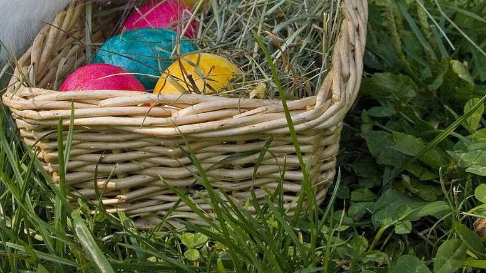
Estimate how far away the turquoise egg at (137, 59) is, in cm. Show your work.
Edges: (92, 61), (196, 47)
Actual size ≈ 5.7 cm
Size in pixels = √((196 - 92)² + (61 - 47)²) = 105 px
Focal length ≈ 1830 px
Distance = focal length · actual size / size in pixels = 1830 · 5.7 / 105 = 99.3 cm
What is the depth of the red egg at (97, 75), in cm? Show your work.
Edges: (59, 87), (145, 88)
Actual size ≈ 4.4 cm
Size in pixels = √((145 - 59)² + (88 - 87)²) = 86 px
Distance = focal length · actual size / size in pixels = 1830 · 4.4 / 86 = 93.6 cm
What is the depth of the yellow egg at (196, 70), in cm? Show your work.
Edges: (162, 73), (239, 73)
Actual size ≈ 4.0 cm
Size in pixels = 239 - 162 = 77 px
Distance = focal length · actual size / size in pixels = 1830 · 4.0 / 77 = 95.1 cm
